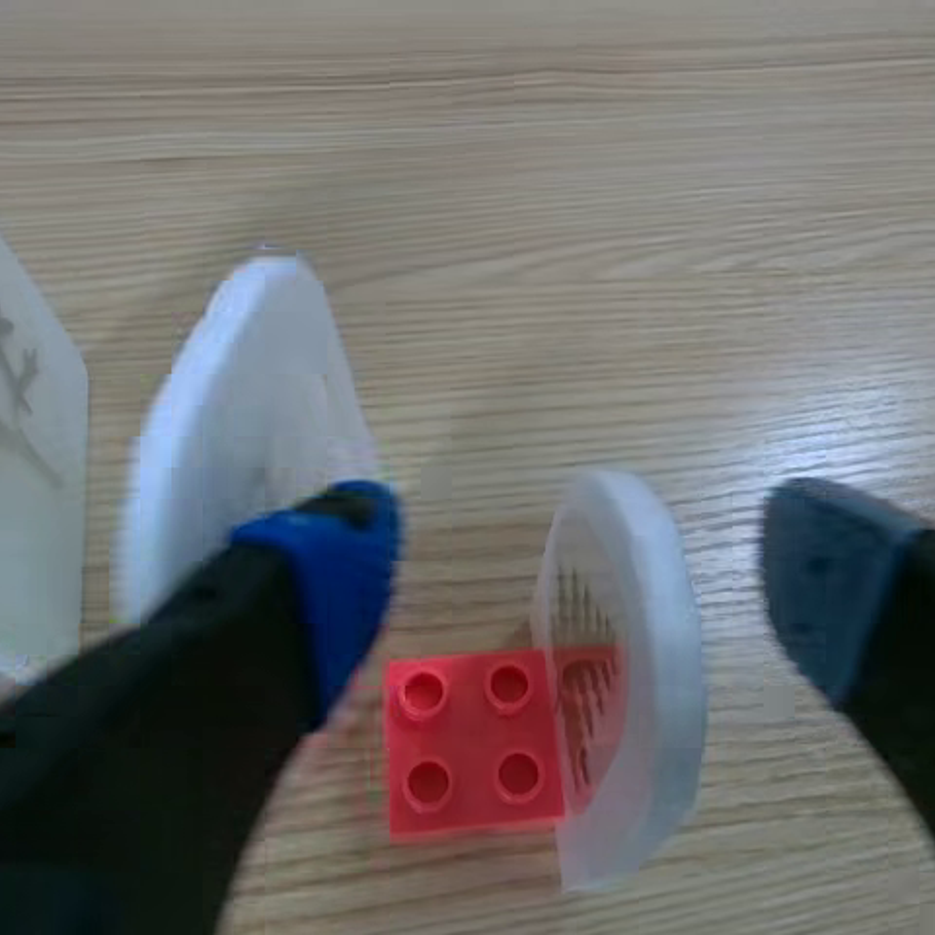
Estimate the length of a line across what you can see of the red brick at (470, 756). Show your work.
Actual size: about 3.0 cm
Opposite edges: (462, 655), (477, 830)
Apparent size = sqrt((477 - 462)^2 + (830 - 655)^2) = 176 px
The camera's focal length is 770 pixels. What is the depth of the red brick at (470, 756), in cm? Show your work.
Depth = focal length * actual size / apparent size = 770 * 3.0 / 176 = 13.1 cm
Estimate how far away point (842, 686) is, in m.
0.110
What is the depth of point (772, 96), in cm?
27.5
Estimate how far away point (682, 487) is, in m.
0.191
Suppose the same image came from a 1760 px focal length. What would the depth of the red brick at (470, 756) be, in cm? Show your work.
Depth = focal length * actual size / apparent size = 1760 * 3.0 / 176 = 30.0 cm
